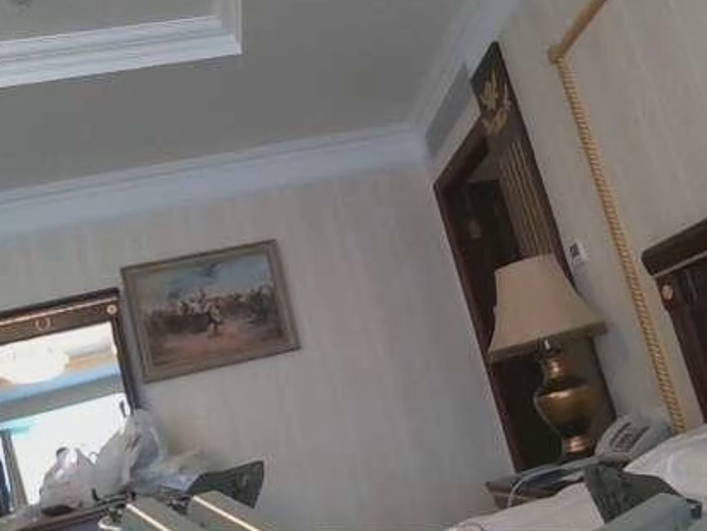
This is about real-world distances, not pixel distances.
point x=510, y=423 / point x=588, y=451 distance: 124.0 cm
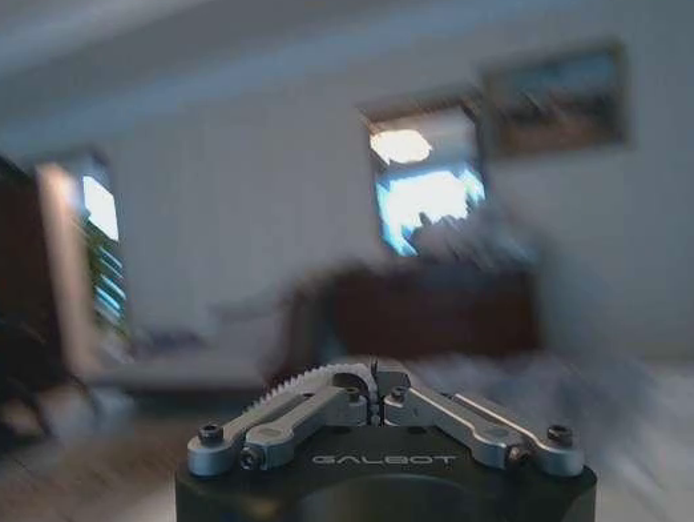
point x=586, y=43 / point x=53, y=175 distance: 438.6 cm
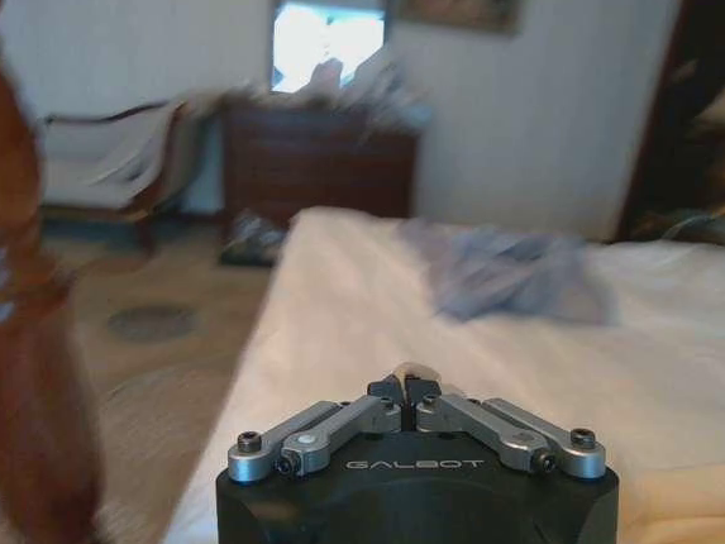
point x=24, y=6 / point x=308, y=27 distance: 167.3 cm
